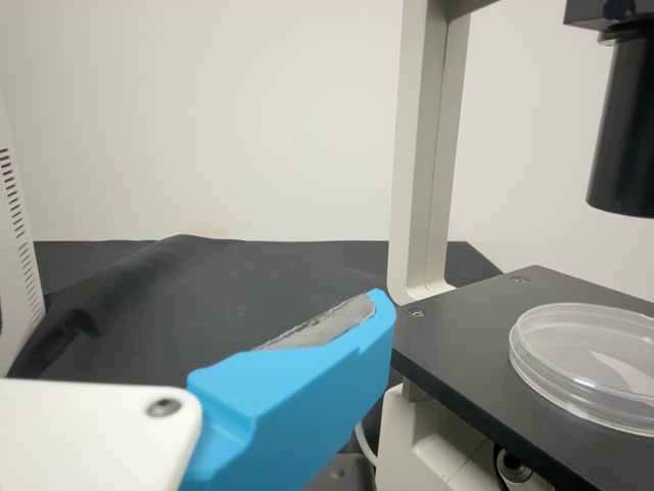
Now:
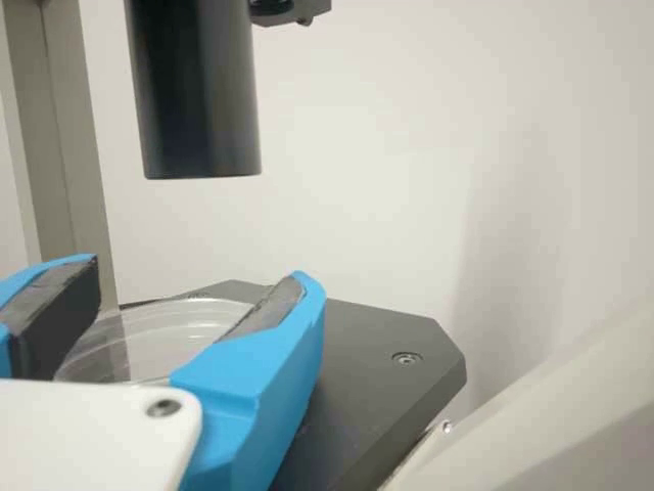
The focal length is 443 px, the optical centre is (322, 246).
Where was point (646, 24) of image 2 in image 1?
out of view
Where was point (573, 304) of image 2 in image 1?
out of view
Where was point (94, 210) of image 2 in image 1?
[443, 208]
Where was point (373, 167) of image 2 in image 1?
out of view
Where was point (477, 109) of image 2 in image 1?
out of view
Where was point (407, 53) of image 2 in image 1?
out of view
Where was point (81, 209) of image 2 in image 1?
[436, 206]
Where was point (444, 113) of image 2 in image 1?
out of view
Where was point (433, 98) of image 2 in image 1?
out of view
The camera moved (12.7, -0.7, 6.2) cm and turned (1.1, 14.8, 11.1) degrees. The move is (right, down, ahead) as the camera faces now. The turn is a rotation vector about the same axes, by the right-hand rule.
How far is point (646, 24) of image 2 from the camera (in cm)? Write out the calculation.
Same point in image 1: out of view, so can't triangulate
Estimated depth ~ 24.2 cm
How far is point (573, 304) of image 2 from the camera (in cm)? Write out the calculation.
Same point in image 1: out of view, so can't triangulate
Estimated depth ~ 29.9 cm
